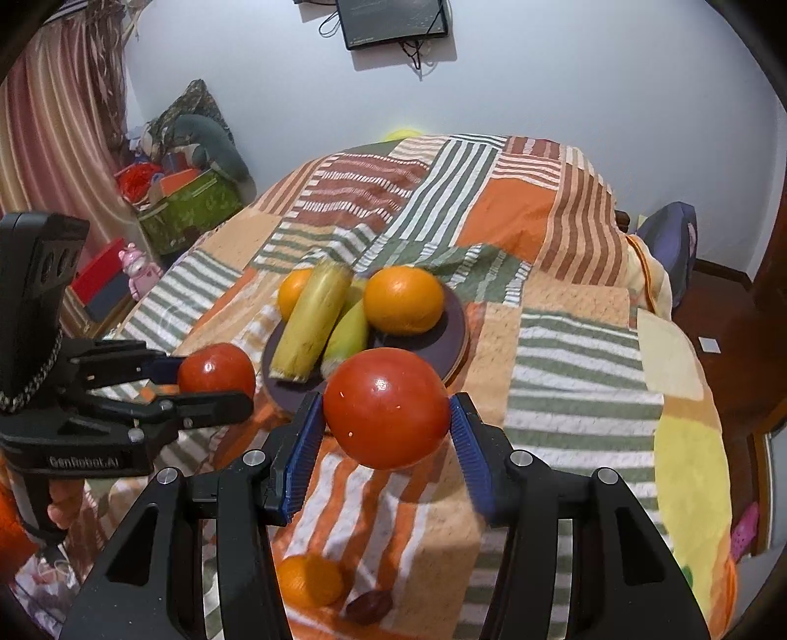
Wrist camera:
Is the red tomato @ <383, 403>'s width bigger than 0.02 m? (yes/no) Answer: Yes.
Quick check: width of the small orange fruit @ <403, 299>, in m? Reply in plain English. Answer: The width across the small orange fruit @ <403, 299> works out to 0.066 m.
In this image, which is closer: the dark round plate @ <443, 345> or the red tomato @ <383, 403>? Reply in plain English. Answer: The dark round plate @ <443, 345> and the red tomato @ <383, 403> differ in depth, and the closer of them is the red tomato.
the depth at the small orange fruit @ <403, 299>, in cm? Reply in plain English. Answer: The estimated depth of the small orange fruit @ <403, 299> from the camera is 23.3 cm.
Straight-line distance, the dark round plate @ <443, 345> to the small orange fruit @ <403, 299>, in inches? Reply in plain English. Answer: From the dark round plate @ <443, 345> to the small orange fruit @ <403, 299> it is 2.1 in.
